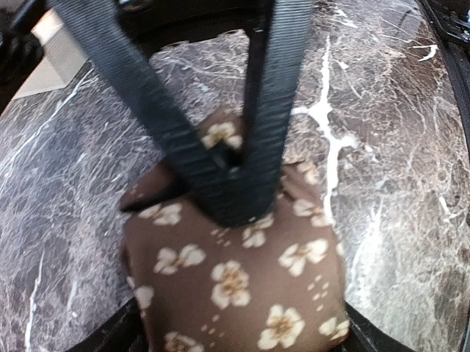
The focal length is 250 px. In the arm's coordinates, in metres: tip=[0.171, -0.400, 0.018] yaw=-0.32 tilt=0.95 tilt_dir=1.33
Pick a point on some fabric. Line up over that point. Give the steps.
Fabric: pixel (258, 286)
Spot straight below the gripper: (234, 310)
Error right in the image ≈ 0.011 m
Error up in the image ≈ 0.005 m
Image right, in the arm's axes = (cos(yaw), sin(yaw)) = (cos(-0.32), sin(-0.32)) = (0.949, -0.315)
Image up, in the arm's axes = (-sin(yaw), cos(yaw)) = (0.315, 0.949)
Move = error right × image right + error up × image up = 0.011 × (0.949, -0.315) + 0.005 × (0.315, 0.949) = (0.012, 0.001) m
Target = tip + move = (0.171, -0.400) + (0.012, 0.001) = (0.183, -0.399) m
Distance to move = √(0.012² + 0.001²) = 0.012 m
Lined up to begin with (within 0.02 m)? 0.012 < 0.02, so yes
